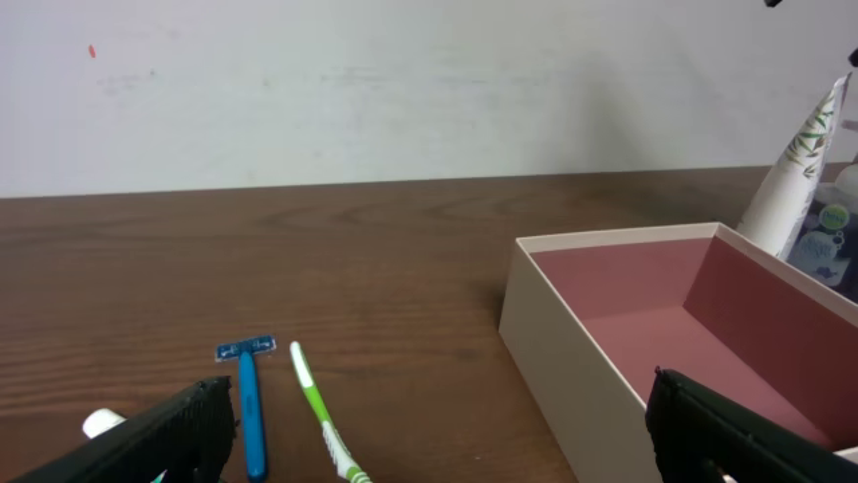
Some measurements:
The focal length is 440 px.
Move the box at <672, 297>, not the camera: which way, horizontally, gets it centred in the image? left
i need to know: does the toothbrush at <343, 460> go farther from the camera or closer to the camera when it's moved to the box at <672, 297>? farther
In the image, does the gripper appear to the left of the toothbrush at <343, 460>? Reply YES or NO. NO
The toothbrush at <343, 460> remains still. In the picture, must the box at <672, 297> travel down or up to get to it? down
